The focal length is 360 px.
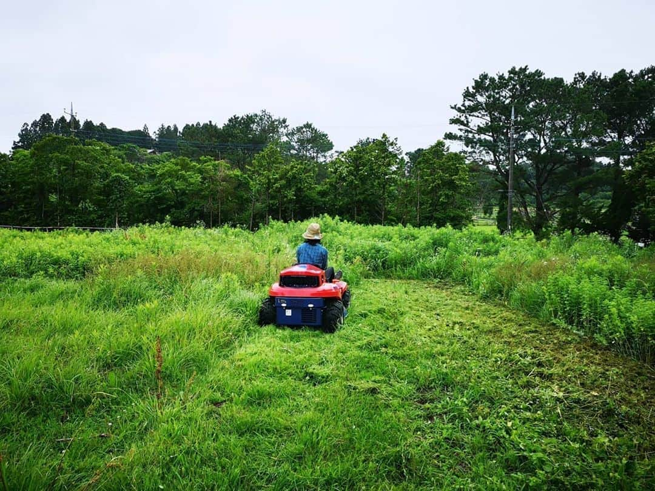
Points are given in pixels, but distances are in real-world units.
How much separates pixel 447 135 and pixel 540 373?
92.9ft

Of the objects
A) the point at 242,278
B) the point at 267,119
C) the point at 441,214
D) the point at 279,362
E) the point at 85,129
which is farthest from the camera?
the point at 85,129

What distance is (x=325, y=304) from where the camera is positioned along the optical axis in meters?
5.02

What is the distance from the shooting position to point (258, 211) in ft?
107

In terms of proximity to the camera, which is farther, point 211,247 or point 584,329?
point 211,247

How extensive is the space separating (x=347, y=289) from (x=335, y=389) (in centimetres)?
282

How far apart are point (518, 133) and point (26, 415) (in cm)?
3144

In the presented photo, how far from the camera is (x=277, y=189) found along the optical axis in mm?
31094

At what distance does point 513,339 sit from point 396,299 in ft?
7.60

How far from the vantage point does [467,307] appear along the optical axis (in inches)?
252

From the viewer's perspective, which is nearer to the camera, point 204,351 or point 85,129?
point 204,351

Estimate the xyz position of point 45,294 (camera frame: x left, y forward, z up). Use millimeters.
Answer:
(4485, 5641, -785)

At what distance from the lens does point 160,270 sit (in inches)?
263

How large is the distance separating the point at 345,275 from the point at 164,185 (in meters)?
28.3

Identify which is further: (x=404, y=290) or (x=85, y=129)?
(x=85, y=129)

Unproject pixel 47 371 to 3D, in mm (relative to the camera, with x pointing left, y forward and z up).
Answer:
(2551, 3229, -1150)

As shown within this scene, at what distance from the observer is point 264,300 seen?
527 cm

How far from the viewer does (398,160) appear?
29.5 metres

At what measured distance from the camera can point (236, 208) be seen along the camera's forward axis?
32844 mm

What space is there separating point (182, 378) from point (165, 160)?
160ft

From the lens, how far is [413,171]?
35219mm

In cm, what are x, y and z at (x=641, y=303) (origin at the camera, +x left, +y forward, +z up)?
(-392, 442, -73)

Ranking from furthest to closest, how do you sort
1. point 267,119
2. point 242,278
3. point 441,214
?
point 267,119 → point 441,214 → point 242,278
